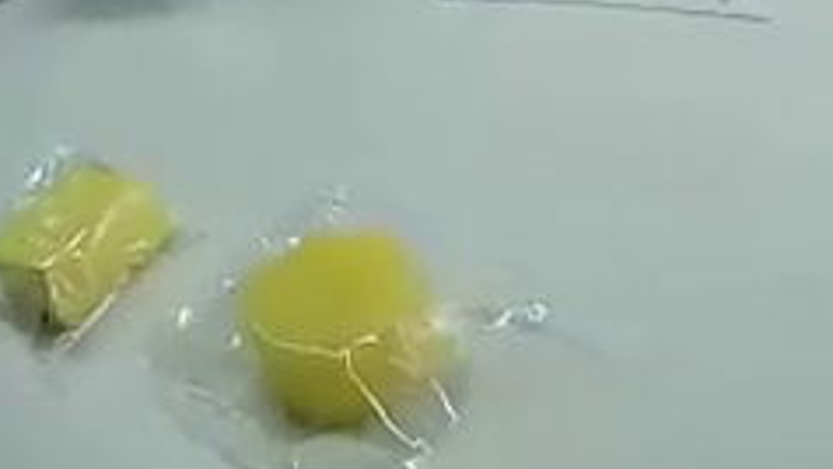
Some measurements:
Operator: Which would a vertical shutter slit moving right-to-left across the frame expose first, the round yellow block seen at (x=344, y=323) or the square yellow block seen at (x=78, y=236)?
Robot: the round yellow block
Operator: Working leftmost-first in the camera view, which should be grasped before the other, the round yellow block seen at (x=344, y=323) or the square yellow block seen at (x=78, y=236)?
Robot: the square yellow block
Operator: Trimming the picture strip by strip from its top, does the square yellow block seen at (x=78, y=236) survive longer than the round yellow block seen at (x=344, y=323)?
Robot: no
